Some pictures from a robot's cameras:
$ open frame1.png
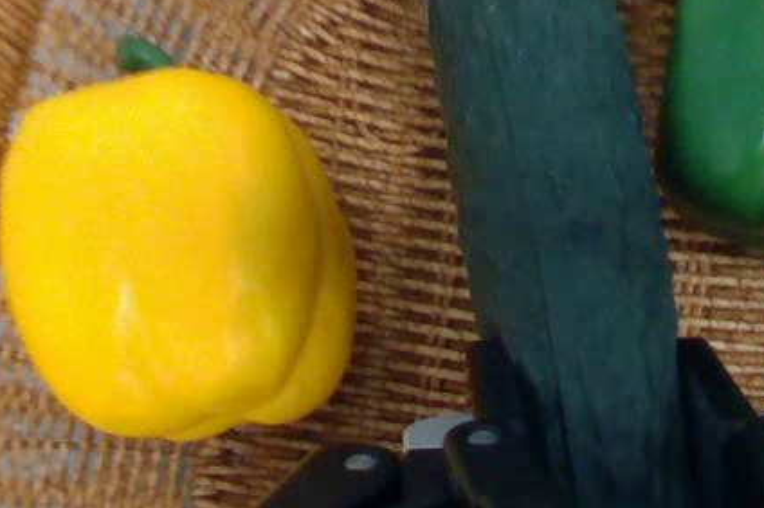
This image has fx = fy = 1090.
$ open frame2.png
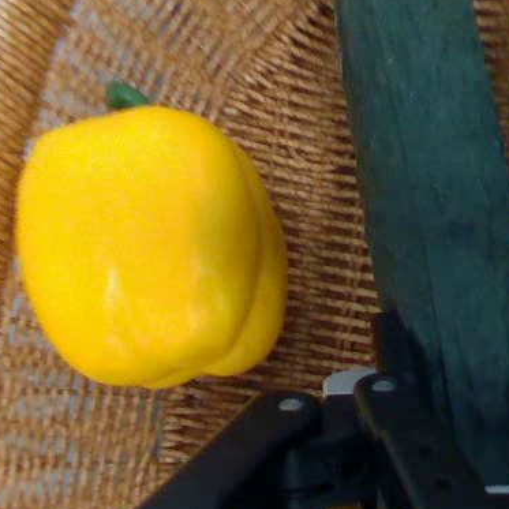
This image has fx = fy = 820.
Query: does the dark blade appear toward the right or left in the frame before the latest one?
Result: right
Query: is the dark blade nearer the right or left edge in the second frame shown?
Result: right
